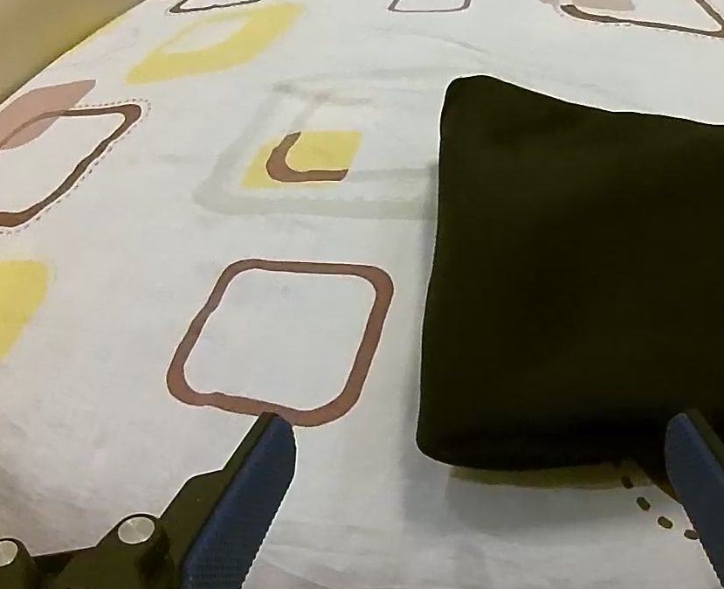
the surface at (78,529) depth estimate (inches) ... 8.2
depth to the surface at (374,93) (inches) ... 17.6
range the surface at (125,179) to the surface at (475,28) (inches) ... 15.8
3D distance between the surface at (568,183) and the surface at (374,93) (inches) ... 10.5
more distant of the surface at (475,28) / the surface at (568,183) ... surface at (475,28)
dist the surface at (78,529) to the surface at (679,340) (inches) ... 10.8
depth order the surface at (125,179) vs the surface at (98,465) - farther ... surface at (125,179)
